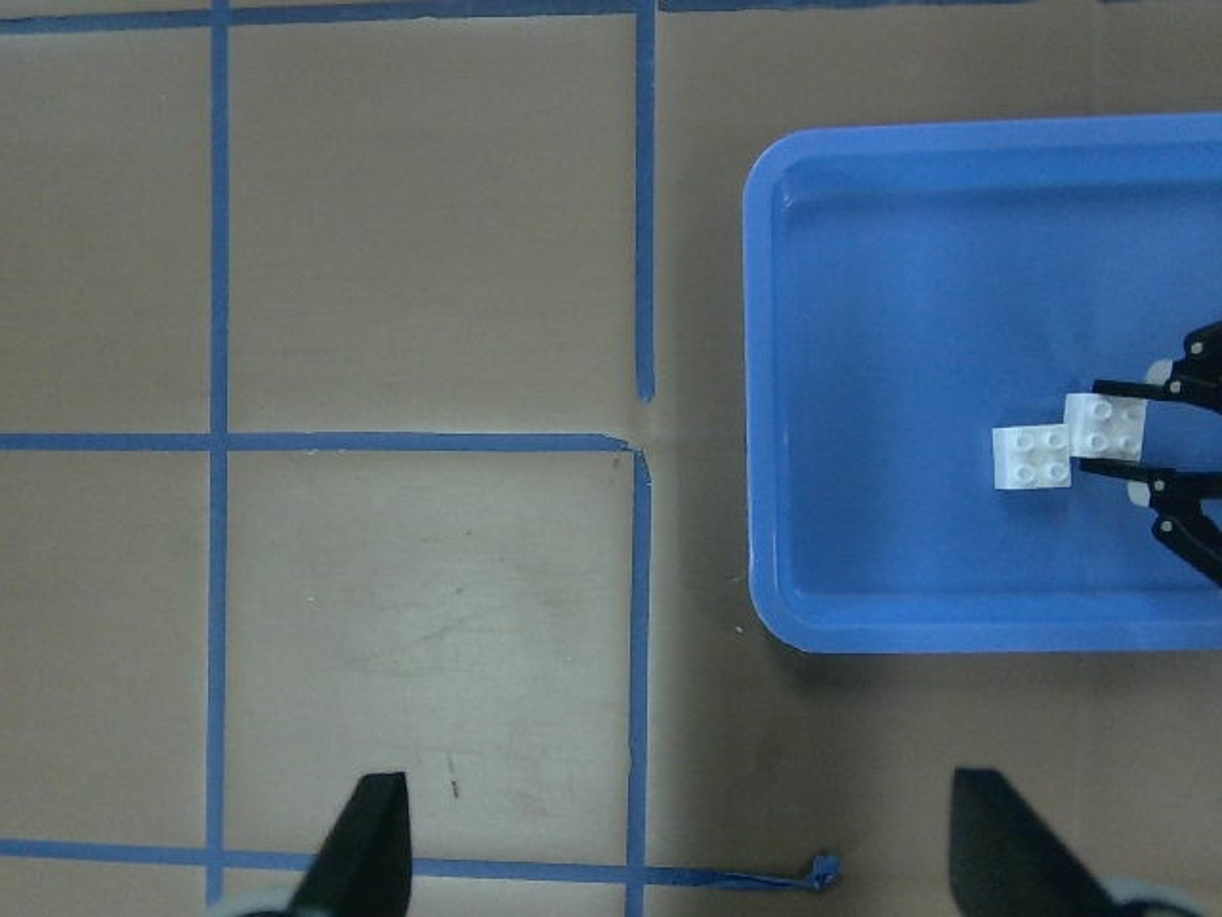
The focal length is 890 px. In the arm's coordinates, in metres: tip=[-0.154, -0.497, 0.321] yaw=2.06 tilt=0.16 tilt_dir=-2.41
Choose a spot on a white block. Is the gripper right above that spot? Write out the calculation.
White block: pixel (1028, 453)
Going straight down, the gripper lands at: (668, 588)
Offset right in the picture ≈ 0.187 m
Offset up in the picture ≈ 0.068 m
Picture right, in the arm's axes = (cos(yaw), sin(yaw)) = (cos(2.06), sin(2.06)) = (-0.470, 0.883)
Picture up, in the arm's axes = (-sin(yaw), cos(yaw)) = (-0.883, -0.470)
Move = offset right × picture right + offset up × picture up = 0.187 × (-0.470, 0.883) + 0.068 × (-0.883, -0.470) = (-0.148, 0.133) m
Target = tip + move = (-0.154, -0.497) + (-0.148, 0.133) = (-0.302, -0.364) m
Length of the move = √((-0.148)² + 0.133²) = 0.199 m
Lined up (within 0.02 m)? 0.199 ≥ 0.02, so no
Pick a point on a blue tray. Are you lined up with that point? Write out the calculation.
Blue tray: pixel (951, 276)
Going straight down, the gripper lands at: (668, 588)
Offset right in the picture ≈ 0.156 m
Offset up in the picture ≈ 0.166 m
Picture right, in the arm's axes = (cos(yaw), sin(yaw)) = (cos(2.06), sin(2.06)) = (-0.470, 0.883)
Picture up, in the arm's axes = (-sin(yaw), cos(yaw)) = (-0.883, -0.470)
Move = offset right × picture right + offset up × picture up = 0.156 × (-0.470, 0.883) + 0.166 × (-0.883, -0.470) = (-0.220, 0.060) m
Target = tip + move = (-0.154, -0.497) + (-0.220, 0.060) = (-0.374, -0.437) m
Length of the move = √((-0.220)² + 0.060²) = 0.228 m
Lined up (within 0.02 m)? 0.228 ≥ 0.02, so no
